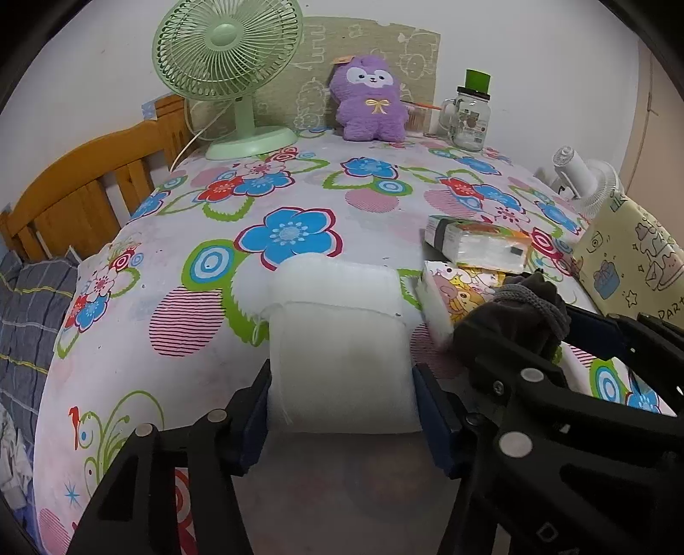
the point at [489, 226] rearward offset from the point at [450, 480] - 5.5 centimeters
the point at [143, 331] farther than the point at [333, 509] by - 5.3 centimeters
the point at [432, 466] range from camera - 9.5 centimeters
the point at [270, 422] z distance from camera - 9.0 centimeters
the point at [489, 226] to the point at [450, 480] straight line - 14.5 centimeters
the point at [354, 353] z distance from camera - 10.6 centimeters
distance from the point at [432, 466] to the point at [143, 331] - 18.5 centimeters
